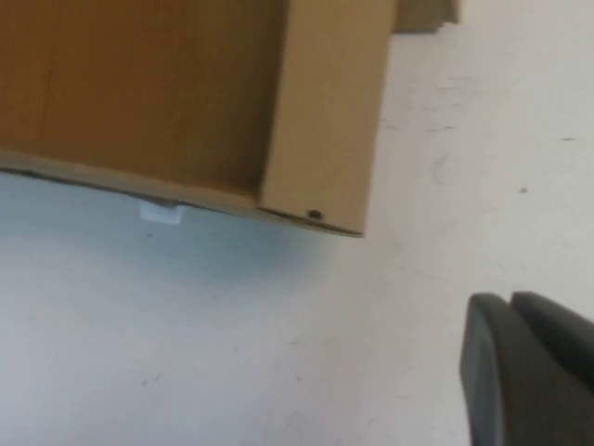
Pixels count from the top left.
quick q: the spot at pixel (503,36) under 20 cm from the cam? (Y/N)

N

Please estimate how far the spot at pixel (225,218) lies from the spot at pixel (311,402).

around 17 cm

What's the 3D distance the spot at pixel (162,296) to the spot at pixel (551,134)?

around 32 cm

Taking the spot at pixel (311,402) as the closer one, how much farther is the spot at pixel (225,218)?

around 9 cm

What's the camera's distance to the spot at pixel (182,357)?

around 43 cm

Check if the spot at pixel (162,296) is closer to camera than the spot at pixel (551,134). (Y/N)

N

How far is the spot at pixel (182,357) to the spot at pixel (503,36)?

around 35 cm

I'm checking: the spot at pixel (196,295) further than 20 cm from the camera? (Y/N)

Y

